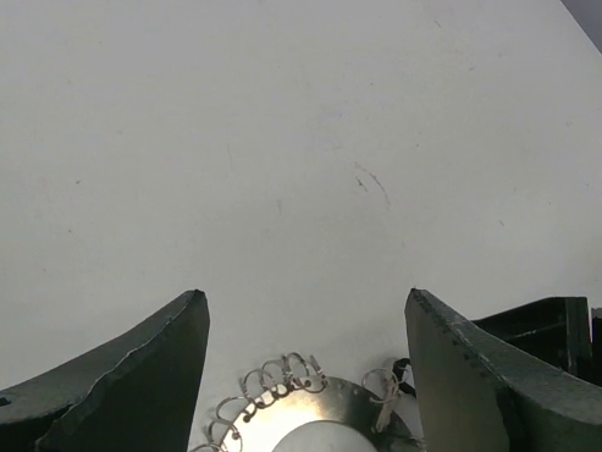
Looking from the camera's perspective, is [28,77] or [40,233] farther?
[28,77]

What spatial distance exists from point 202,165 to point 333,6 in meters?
0.256

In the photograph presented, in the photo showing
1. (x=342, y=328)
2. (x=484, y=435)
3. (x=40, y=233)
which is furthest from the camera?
(x=342, y=328)

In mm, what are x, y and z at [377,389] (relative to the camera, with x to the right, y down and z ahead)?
(50, 105, 337)

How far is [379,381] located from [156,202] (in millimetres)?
185

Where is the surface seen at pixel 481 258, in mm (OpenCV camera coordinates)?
(150, 27, 434)

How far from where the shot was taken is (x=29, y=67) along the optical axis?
0.360 m

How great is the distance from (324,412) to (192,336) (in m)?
0.212

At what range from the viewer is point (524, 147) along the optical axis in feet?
1.773

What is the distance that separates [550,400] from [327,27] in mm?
486

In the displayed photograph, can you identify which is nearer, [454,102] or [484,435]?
[484,435]

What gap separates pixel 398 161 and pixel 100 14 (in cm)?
26.2

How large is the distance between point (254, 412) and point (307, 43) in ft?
1.078

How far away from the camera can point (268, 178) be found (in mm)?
390

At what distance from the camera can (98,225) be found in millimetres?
323

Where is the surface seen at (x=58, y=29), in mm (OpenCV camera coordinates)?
(-174, -140, 384)

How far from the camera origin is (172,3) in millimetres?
443

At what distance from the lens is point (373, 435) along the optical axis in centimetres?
32.0

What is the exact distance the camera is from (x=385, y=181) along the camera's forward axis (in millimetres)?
435

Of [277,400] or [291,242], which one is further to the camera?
[291,242]

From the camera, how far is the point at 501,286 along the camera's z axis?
0.427 metres

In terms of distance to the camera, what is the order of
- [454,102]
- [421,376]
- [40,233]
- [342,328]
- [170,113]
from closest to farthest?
[421,376], [40,233], [342,328], [170,113], [454,102]

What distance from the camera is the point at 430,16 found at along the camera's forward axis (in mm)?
594
